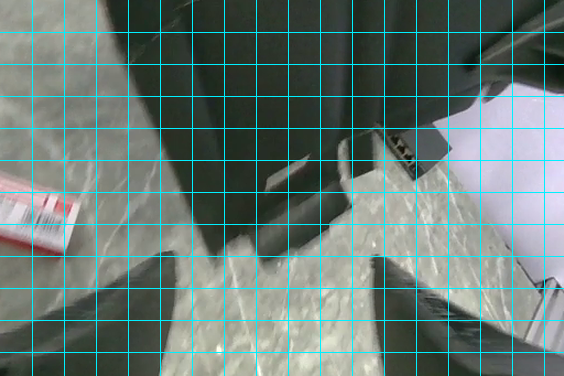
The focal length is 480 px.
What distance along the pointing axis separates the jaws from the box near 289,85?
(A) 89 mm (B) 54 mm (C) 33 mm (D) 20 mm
A

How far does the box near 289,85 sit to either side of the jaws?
right 4 mm

